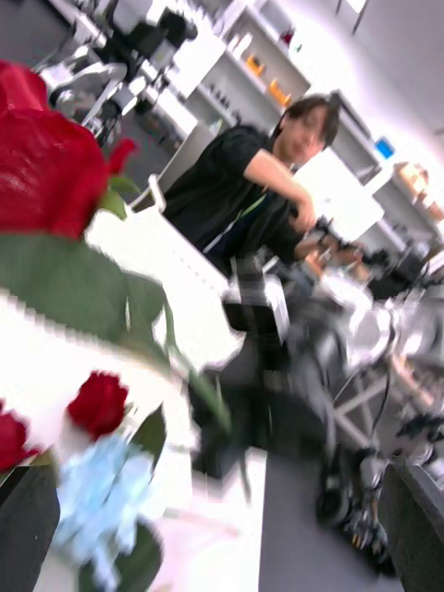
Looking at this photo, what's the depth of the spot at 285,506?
Somewhere near 75.1 in.
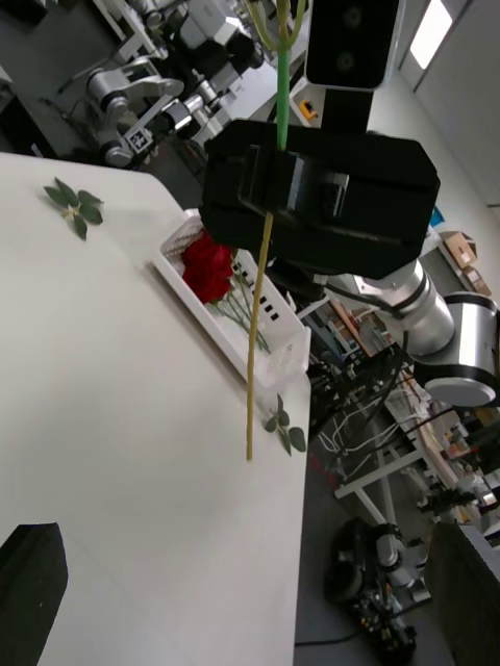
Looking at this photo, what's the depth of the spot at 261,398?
Somewhere near 32.4 in.
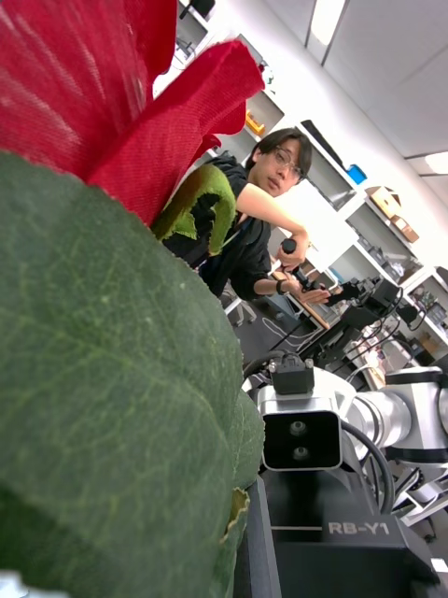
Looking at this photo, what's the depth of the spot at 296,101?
Somewhere near 201.5 in.
